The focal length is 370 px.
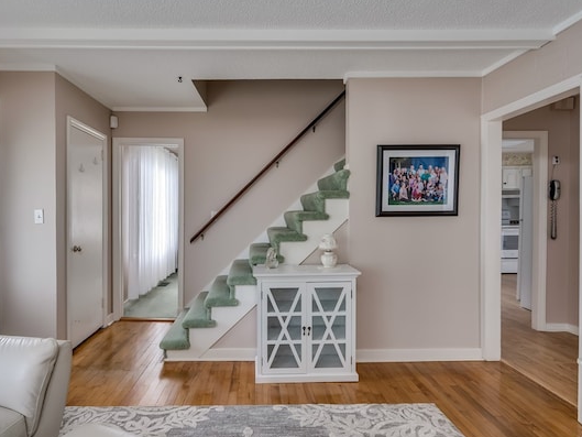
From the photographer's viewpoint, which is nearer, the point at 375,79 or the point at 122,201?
the point at 375,79

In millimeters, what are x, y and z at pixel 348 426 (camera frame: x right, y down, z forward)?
(330, 1213, 2150)

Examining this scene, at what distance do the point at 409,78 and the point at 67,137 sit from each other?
2.92 metres

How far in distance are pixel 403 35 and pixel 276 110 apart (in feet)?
6.09

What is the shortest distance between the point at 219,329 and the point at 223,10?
232cm

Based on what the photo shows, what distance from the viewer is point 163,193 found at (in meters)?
6.24

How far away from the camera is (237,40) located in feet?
7.87

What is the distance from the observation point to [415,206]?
10.2ft

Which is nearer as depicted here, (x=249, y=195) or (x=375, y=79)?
(x=375, y=79)

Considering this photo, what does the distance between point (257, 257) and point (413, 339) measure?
149cm

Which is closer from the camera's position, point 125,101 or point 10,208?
point 10,208

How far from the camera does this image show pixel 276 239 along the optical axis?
3.04 metres

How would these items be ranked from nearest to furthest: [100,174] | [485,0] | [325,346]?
1. [485,0]
2. [325,346]
3. [100,174]

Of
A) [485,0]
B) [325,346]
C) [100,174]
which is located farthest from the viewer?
[100,174]

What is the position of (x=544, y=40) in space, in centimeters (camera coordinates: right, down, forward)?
(163, -115, 248)

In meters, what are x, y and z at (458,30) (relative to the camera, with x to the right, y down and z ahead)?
(1.10, -1.24, 2.50)

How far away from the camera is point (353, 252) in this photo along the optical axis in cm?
311

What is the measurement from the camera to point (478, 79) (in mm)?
3178

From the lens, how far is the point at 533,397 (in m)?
2.57

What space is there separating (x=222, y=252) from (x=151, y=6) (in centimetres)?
256

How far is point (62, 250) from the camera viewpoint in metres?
2.91

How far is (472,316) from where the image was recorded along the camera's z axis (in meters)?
3.19

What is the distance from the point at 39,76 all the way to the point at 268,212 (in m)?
2.43
